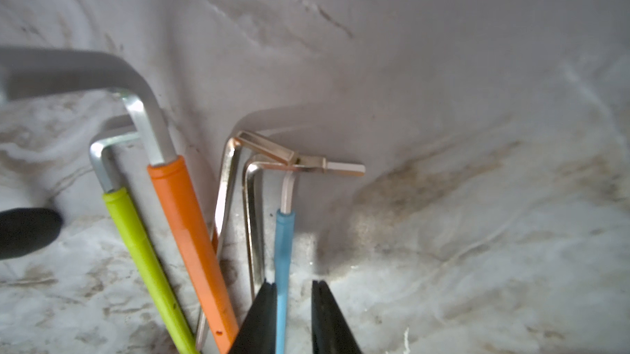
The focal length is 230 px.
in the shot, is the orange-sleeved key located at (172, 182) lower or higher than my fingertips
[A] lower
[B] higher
[B] higher
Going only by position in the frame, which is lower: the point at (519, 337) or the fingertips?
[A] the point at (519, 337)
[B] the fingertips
[A] the point at (519, 337)
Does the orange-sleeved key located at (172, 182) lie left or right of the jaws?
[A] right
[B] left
[B] left
